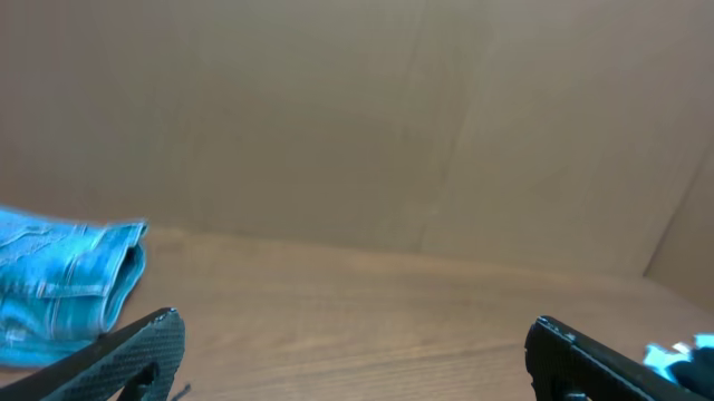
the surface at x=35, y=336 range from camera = 31 centimeters
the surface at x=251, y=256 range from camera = 57 centimeters
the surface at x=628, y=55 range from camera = 68 centimeters
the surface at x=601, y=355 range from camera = 7 centimeters
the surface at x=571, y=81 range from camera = 68 centimeters
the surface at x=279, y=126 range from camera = 57 centimeters
